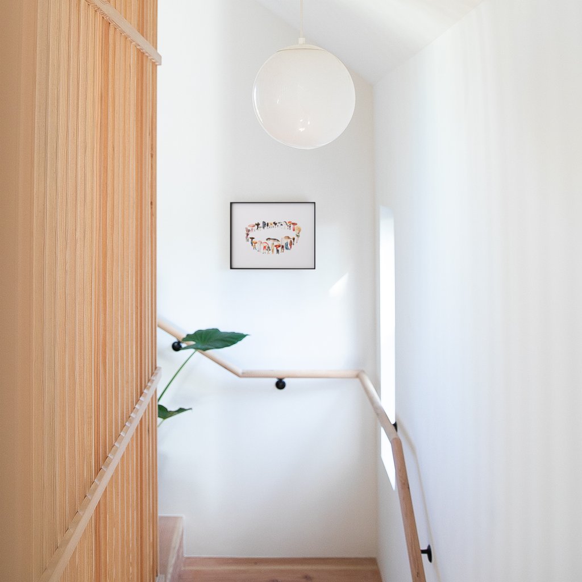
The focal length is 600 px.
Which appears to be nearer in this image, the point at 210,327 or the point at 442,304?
the point at 442,304

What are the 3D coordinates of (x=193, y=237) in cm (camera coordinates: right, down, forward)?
(-51, -28, 317)

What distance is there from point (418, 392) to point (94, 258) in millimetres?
1350

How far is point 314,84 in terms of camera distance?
1650 millimetres

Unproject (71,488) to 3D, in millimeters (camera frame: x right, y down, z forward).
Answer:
(-421, 378, 1151)

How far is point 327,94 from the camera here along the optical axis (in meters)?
1.67

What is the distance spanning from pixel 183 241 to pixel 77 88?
6.68ft

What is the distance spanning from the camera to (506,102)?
1335 mm

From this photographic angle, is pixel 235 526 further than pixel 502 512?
Yes

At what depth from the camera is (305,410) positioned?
323cm

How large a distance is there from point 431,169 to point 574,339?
1.07 metres

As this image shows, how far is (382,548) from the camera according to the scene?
3039 mm

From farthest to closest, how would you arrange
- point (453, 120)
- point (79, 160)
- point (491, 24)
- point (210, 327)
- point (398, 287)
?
point (210, 327), point (398, 287), point (453, 120), point (491, 24), point (79, 160)

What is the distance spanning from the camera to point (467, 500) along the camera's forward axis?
5.34 feet

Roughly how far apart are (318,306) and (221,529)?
1.31 meters

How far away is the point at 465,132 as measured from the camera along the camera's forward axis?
162 centimetres

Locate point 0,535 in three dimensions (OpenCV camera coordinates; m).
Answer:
(-0.44, 0.37, 0.90)

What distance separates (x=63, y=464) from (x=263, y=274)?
214cm

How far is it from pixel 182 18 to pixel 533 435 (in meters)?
2.75

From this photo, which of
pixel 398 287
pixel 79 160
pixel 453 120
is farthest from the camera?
pixel 398 287

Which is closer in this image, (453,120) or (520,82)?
(520,82)

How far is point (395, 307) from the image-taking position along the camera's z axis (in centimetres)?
260

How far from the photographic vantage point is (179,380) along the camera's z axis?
3.21 m
